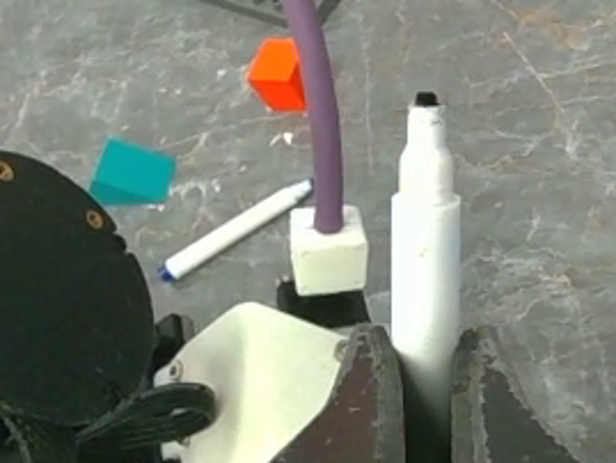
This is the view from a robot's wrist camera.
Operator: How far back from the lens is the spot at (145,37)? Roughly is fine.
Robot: about 58 cm
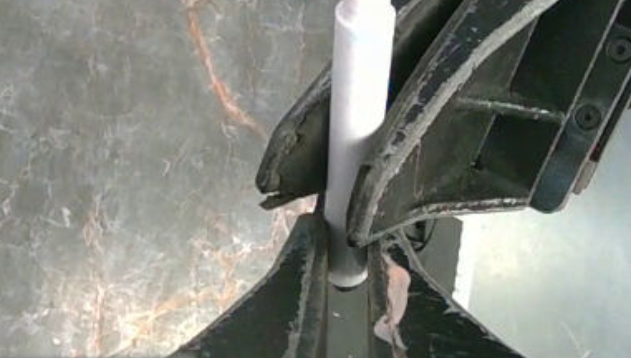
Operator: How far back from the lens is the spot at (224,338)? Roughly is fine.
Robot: about 8 cm
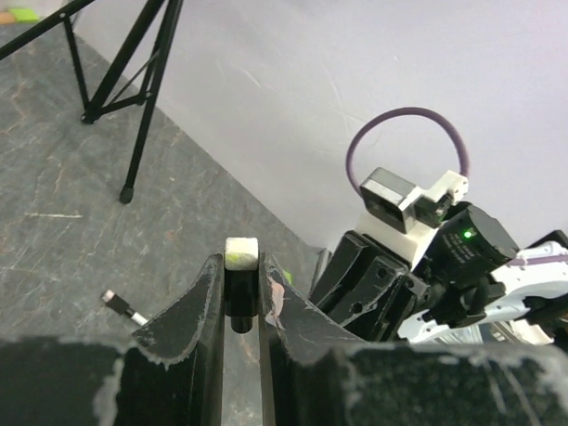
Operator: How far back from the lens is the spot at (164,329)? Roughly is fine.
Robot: about 8 cm
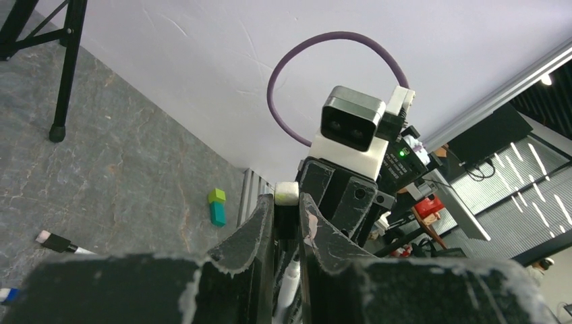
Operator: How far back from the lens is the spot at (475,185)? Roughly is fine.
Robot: about 426 cm
